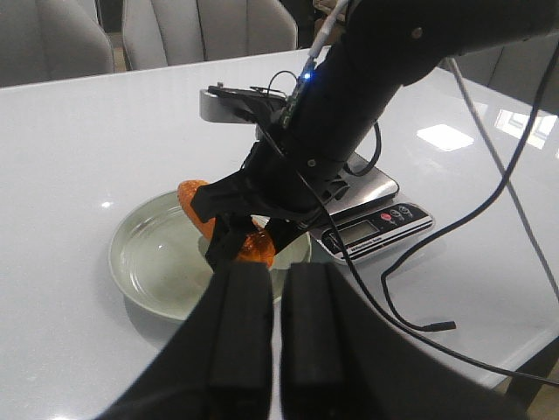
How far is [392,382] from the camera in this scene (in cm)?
6.7

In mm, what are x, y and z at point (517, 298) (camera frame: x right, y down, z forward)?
(240, 110, 438)

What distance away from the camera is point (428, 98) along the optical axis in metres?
0.859

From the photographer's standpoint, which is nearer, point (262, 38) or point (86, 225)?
point (86, 225)

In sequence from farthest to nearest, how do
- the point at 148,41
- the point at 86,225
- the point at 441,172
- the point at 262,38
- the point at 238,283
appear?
the point at 262,38 > the point at 148,41 > the point at 441,172 > the point at 86,225 > the point at 238,283

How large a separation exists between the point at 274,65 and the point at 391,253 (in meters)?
0.606

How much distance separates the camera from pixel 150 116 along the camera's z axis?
0.710 metres

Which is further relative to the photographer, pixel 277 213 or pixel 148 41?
pixel 148 41

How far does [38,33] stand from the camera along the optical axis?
0.976 m

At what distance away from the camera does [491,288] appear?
1.469 feet

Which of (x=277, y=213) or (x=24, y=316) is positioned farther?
(x=24, y=316)

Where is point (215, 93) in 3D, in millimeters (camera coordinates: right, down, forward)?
(-51, -77, 338)

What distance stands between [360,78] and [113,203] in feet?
1.170

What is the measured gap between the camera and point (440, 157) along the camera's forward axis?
2.183ft

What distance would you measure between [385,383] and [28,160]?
62.8 cm

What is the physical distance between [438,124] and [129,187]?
53.1 centimetres

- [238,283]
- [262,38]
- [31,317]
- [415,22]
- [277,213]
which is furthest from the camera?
[262,38]

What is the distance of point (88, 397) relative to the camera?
32.5cm

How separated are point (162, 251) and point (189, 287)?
0.190ft

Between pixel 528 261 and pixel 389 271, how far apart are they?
16.7cm

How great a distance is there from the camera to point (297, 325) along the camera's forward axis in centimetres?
8.7

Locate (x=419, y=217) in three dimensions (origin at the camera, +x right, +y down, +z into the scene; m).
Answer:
(0.161, 0.031, 0.496)

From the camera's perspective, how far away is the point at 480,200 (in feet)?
1.893
